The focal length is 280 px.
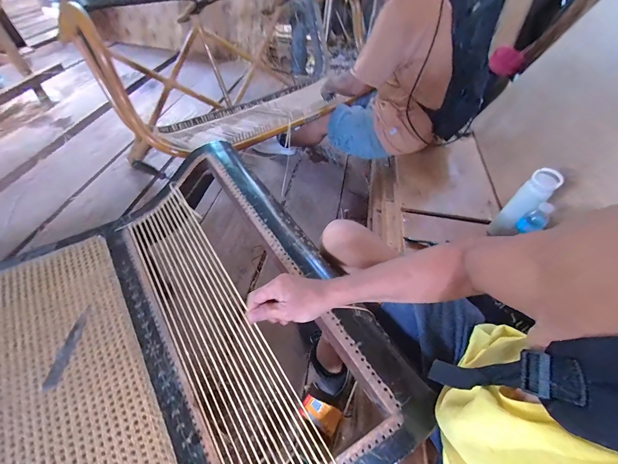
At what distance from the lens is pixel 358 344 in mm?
443

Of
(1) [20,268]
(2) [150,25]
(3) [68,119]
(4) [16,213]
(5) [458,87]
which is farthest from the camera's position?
(2) [150,25]

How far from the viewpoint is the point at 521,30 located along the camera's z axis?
146.0 cm

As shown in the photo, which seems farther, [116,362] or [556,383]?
[116,362]

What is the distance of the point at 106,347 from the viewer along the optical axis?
539mm

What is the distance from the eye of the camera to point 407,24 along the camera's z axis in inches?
32.89

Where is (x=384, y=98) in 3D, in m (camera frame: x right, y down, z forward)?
(0.287, -0.511, 1.057)

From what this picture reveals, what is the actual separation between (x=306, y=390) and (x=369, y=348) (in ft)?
1.588

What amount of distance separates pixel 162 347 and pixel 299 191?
0.939 m

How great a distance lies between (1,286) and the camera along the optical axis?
0.592 metres

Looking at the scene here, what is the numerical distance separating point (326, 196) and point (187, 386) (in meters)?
0.991

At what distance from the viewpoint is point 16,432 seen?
1.487 ft

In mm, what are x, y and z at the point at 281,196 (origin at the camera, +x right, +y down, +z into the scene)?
(-128, -168, 1310)

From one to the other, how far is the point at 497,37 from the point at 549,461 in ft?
7.317

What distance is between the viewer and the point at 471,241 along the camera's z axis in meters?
0.818

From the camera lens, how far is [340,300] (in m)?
0.404

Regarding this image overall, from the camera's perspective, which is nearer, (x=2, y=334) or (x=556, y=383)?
(x=556, y=383)

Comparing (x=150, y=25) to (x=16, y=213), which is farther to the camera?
(x=150, y=25)

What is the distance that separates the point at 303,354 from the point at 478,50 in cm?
117.1

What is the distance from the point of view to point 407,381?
428 mm

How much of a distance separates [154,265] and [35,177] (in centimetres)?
106.8

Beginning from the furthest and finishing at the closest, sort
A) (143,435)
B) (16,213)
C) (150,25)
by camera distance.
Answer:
(150,25)
(16,213)
(143,435)

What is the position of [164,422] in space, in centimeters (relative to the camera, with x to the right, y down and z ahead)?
(-24.9, 32.9, 47.8)
